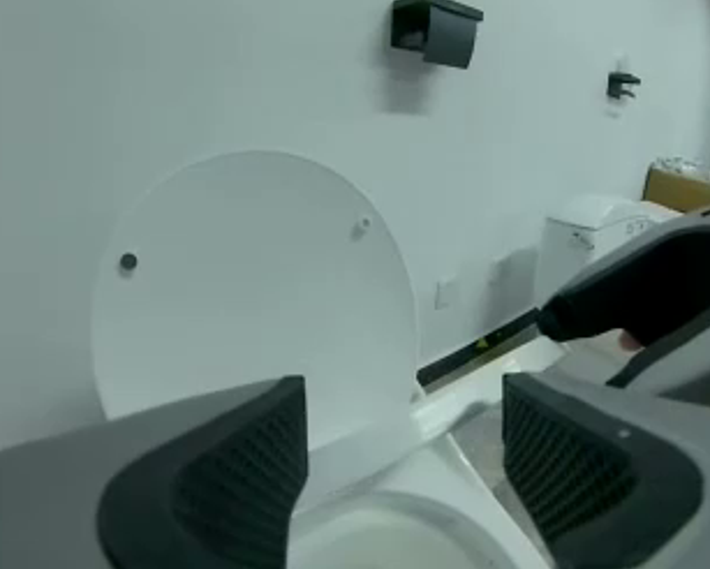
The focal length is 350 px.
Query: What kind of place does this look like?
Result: It looks like a bathroom or a mock-up of one, with pale walls.
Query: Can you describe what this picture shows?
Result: A gripper with two dark, ridged fingers is in front of a white toilet with its rounded lid raised against a pale wall, with a dark paper holder above and another robotic-looking arm on the right.
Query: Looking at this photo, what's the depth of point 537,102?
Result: about 0.892 metres
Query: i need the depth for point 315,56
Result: about 0.561 metres
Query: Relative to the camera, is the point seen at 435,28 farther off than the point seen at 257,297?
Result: yes
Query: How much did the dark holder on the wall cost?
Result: The photo can't show what it cost, so I can't tell.
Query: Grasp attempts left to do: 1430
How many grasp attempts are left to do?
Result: 1430 grasp attempts
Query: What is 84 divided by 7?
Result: It is 12.
